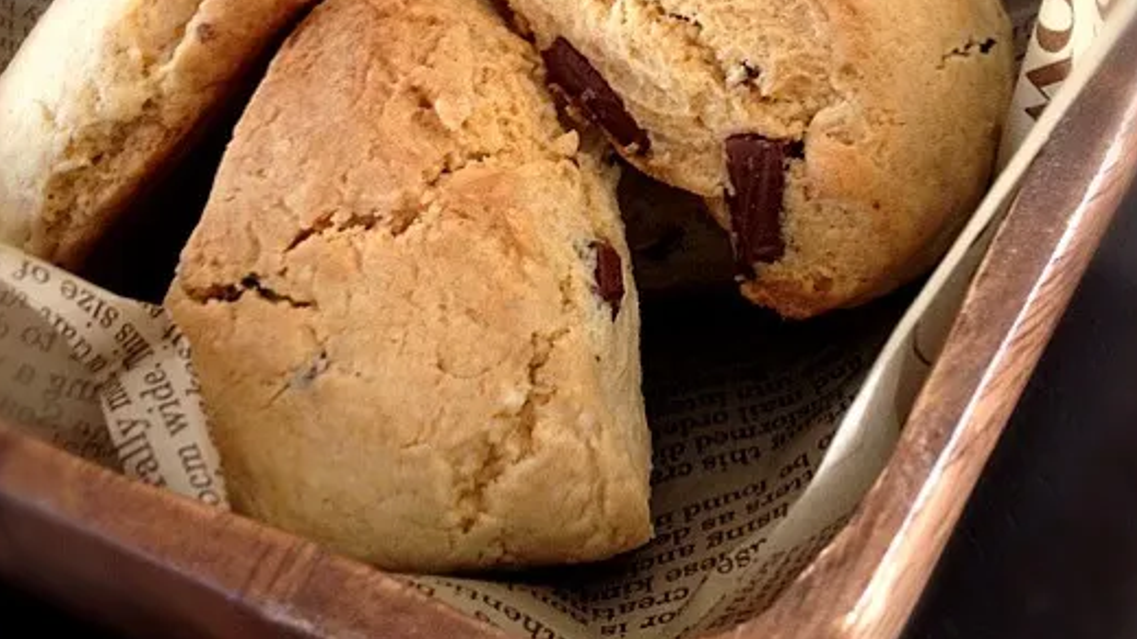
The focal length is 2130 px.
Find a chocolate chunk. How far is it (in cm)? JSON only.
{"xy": [755, 198], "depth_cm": 28.2}
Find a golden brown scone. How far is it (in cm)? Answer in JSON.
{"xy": [420, 292], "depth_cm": 27.3}
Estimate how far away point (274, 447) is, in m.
0.269
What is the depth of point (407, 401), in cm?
26.9
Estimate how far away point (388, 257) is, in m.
0.274
